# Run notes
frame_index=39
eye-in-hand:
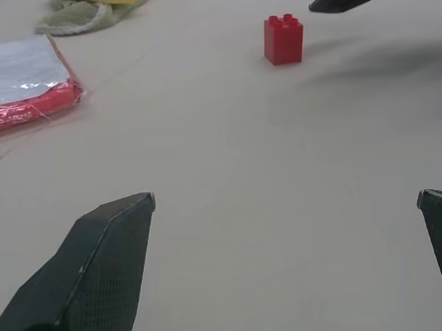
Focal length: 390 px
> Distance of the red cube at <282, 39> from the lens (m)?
roughly 0.386 meters
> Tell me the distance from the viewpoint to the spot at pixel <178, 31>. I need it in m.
roughly 0.515 meters
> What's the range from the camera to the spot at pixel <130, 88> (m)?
roughly 0.383 meters
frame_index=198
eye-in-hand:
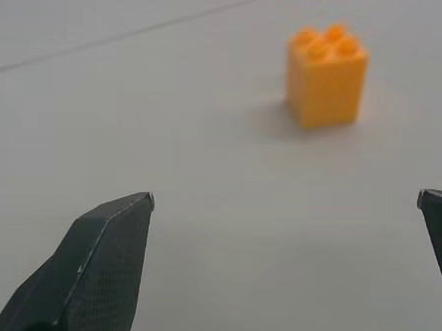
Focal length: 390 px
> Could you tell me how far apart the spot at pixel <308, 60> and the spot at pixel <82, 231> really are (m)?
roughly 0.132 meters
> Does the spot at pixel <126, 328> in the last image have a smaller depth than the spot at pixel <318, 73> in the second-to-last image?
yes
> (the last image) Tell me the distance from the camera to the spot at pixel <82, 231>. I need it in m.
roughly 0.072 meters
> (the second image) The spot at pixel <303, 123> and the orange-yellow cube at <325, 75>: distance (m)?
roughly 0.025 meters
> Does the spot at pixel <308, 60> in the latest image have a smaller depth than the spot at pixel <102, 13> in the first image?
yes
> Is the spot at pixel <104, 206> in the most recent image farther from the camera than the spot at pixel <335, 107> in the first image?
no
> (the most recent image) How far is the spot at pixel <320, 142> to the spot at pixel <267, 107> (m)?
roughly 0.038 meters
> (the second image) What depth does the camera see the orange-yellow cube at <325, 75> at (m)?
roughly 0.171 meters
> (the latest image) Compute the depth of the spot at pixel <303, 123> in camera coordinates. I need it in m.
roughly 0.183 meters
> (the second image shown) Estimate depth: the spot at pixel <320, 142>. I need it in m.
roughly 0.176 meters
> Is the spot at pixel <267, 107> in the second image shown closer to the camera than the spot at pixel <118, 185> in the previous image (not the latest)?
yes
